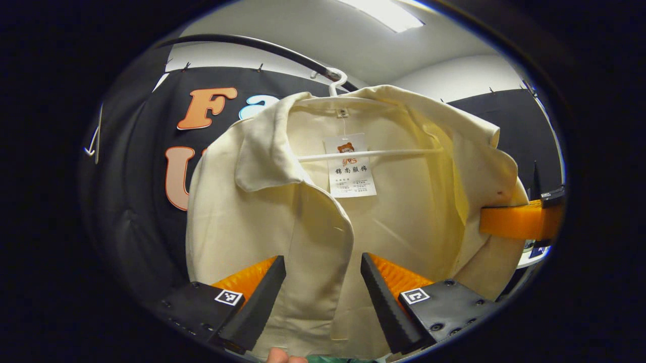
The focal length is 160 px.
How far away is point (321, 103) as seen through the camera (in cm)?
19.9

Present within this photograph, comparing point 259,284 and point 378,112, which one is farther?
point 378,112

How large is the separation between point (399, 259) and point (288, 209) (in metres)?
0.16

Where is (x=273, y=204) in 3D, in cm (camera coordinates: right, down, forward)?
(-5.8, 2.9, 18.3)

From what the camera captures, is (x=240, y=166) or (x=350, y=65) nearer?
(x=240, y=166)

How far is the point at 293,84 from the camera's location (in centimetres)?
83.3

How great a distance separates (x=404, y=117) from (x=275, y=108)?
18.0 centimetres

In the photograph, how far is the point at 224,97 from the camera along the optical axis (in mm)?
616

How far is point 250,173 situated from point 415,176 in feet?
0.68

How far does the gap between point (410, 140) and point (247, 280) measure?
25.2 cm

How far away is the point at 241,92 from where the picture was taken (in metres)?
0.67

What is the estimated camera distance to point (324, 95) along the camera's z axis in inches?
36.13

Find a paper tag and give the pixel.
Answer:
(351, 166)

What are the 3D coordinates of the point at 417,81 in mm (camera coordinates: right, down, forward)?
(1408, -1714, 1637)

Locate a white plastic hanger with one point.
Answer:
(371, 153)

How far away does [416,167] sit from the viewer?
19.0 cm

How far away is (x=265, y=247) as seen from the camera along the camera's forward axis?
0.549 ft

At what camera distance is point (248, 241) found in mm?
165

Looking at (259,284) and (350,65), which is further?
(350,65)
